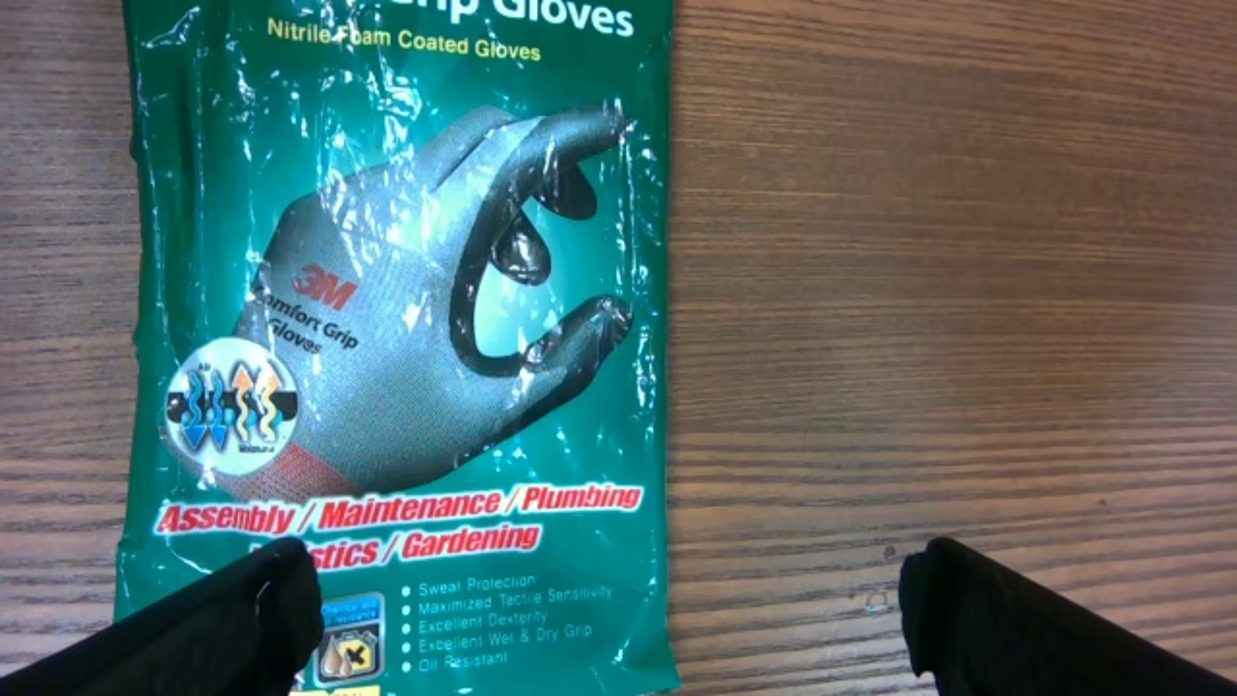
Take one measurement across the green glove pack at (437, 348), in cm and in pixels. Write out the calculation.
Real size ≈ 12.9 cm
Edges: (138, 348), (665, 348)
Apparent size = 665 − 138 = 527 px
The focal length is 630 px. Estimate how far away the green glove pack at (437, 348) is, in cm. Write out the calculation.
Depth = focal length × real size / apparent size = 630 × 12.9 / 527 = 15.4 cm
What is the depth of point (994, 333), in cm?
21.6
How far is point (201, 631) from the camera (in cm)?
7.0
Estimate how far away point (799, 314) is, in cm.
19.8
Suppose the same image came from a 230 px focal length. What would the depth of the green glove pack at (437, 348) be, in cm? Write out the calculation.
Depth = focal length × real size / apparent size = 230 × 12.9 / 527 = 5.6 cm
